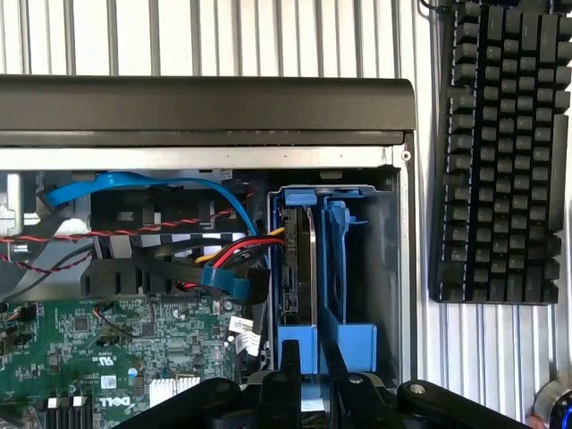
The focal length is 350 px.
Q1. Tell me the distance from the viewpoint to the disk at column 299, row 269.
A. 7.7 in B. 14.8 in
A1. A

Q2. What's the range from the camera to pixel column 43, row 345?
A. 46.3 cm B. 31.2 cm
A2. B

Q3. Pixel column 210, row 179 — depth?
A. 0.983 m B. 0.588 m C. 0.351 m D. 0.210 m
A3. D

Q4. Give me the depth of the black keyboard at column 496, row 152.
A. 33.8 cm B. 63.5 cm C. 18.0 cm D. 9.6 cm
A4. A

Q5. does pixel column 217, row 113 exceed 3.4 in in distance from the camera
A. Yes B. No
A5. A

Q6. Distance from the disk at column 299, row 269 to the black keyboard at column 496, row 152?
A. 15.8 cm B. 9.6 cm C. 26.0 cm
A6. C

